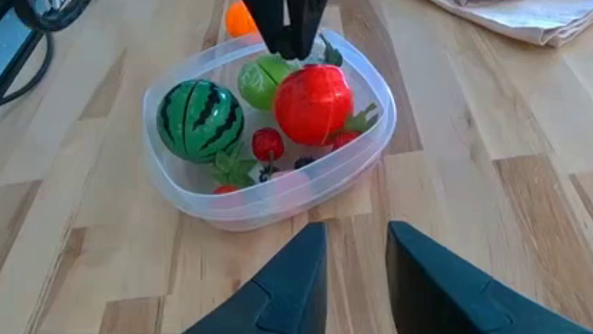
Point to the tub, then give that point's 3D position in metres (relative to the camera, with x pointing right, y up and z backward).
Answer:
(268,195), at (-0.016, -0.016, -0.268)

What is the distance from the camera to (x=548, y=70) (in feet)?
1.184

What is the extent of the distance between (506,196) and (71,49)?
1.554 ft

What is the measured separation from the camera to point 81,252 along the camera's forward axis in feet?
1.051

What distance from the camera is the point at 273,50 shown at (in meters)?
0.309

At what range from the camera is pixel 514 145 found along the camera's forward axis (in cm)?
31.5

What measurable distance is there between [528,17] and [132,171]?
366mm

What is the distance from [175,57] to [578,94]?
0.364m

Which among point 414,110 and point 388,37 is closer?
point 414,110

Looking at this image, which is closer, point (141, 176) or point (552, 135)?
point (552, 135)

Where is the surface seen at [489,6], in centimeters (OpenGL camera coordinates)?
(18.5, 15.4, -42.9)

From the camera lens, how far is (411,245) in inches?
3.53

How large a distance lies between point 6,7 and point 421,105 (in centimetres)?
57.6

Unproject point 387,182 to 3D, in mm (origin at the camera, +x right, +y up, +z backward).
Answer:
(63, -11, -314)

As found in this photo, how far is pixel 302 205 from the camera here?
27.9cm

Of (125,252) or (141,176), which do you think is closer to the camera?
(125,252)

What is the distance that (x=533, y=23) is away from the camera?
38.7cm

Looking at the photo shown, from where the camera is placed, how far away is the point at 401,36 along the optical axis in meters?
0.428
